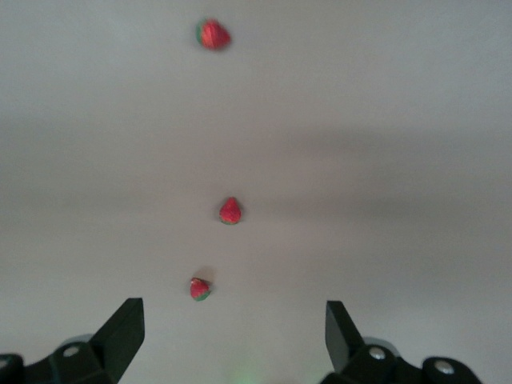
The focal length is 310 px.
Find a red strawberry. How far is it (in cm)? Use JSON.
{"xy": [230, 214], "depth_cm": 44.7}
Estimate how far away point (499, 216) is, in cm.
47.6
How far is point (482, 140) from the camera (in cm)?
43.0
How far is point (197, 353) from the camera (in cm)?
57.6
